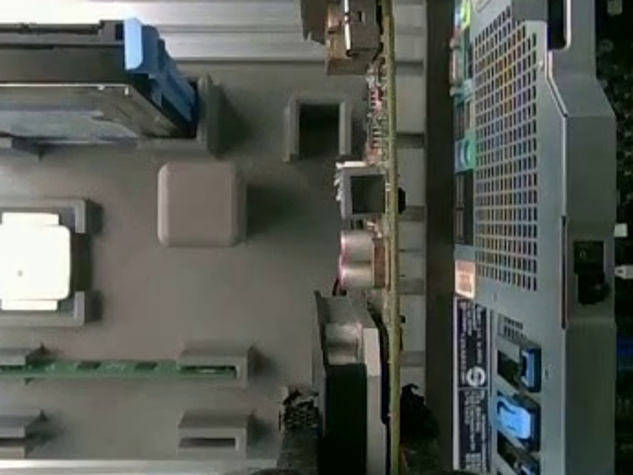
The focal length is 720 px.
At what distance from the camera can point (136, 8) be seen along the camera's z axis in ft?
1.277

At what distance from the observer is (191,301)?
388 mm

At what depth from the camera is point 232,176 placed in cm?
24.8

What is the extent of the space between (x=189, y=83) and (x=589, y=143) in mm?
195

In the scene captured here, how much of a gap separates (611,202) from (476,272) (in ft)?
0.386

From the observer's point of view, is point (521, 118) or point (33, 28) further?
point (521, 118)

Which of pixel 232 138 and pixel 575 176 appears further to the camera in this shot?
pixel 232 138

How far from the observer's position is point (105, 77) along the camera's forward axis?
9.25 inches

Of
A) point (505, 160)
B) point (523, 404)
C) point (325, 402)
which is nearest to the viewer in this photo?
point (325, 402)

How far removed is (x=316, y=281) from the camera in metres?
0.390

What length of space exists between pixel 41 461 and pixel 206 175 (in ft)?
0.764

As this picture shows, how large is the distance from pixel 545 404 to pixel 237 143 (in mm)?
215

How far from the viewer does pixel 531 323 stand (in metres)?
0.262

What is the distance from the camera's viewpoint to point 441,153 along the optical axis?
378 millimetres

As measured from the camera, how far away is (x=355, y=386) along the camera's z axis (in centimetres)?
13.6

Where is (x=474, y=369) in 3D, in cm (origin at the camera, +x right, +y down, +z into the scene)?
(8.3, 6.9, 38.1)

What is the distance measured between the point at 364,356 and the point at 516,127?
17.0 cm

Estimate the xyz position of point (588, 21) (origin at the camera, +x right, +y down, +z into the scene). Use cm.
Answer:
(9.2, -7.4, 24.1)

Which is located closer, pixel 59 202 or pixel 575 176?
pixel 575 176

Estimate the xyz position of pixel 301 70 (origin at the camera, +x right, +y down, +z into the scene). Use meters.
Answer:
(-0.008, -0.091, 0.390)

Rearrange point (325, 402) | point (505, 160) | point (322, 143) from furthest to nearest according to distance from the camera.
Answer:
1. point (322, 143)
2. point (505, 160)
3. point (325, 402)

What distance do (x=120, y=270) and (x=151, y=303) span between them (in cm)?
2.4

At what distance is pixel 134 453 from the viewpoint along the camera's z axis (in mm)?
390
